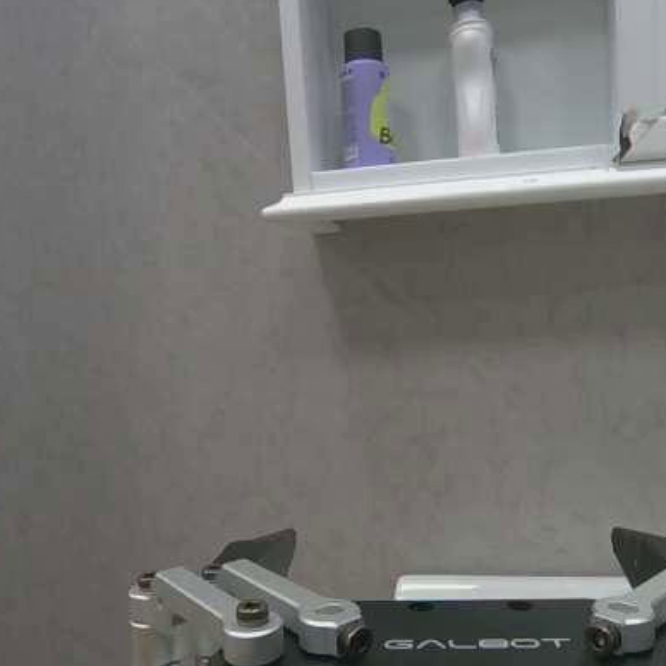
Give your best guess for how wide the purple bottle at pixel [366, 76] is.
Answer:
39 mm
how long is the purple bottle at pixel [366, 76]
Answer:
119 mm
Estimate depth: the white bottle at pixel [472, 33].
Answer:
583 mm
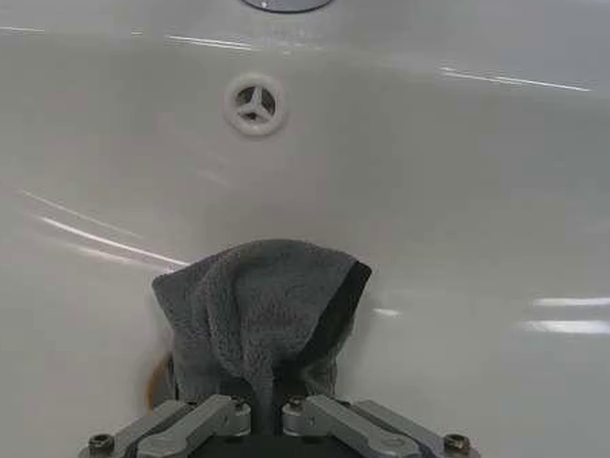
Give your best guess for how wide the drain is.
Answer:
27 mm
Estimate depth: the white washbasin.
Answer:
252 mm
